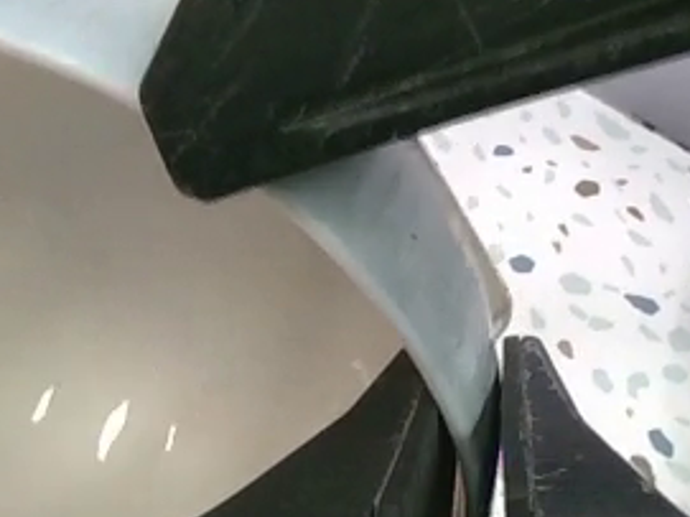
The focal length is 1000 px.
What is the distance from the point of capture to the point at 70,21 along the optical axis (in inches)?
4.30

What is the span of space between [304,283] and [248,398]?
0.086ft

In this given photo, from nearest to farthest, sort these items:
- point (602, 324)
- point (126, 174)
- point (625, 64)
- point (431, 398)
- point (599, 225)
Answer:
point (625, 64), point (431, 398), point (126, 174), point (602, 324), point (599, 225)

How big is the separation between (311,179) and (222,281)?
8.2 cm

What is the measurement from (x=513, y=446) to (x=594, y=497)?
1.9 centimetres

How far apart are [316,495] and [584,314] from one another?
0.434 m

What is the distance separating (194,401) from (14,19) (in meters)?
0.099

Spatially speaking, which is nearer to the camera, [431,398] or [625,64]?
[625,64]

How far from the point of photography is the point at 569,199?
1.849 ft

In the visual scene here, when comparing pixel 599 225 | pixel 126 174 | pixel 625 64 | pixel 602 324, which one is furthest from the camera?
pixel 599 225

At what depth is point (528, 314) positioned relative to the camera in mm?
490

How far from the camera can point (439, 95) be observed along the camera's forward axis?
3.48 inches

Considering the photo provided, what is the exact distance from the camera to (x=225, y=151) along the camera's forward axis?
96mm

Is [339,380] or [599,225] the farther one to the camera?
[599,225]

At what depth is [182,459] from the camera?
193mm

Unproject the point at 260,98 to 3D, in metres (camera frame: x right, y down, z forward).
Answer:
(-0.007, -0.015, 0.094)

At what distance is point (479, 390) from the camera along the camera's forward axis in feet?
0.396

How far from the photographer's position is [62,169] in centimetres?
17.7

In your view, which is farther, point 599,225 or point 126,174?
point 599,225

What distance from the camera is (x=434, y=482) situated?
113 mm

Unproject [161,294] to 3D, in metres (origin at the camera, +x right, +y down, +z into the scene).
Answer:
(-0.032, 0.006, 0.191)

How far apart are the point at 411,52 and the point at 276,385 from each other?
0.358ft

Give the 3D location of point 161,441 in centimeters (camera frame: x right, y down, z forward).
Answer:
(-3.2, 3.3, 19.3)
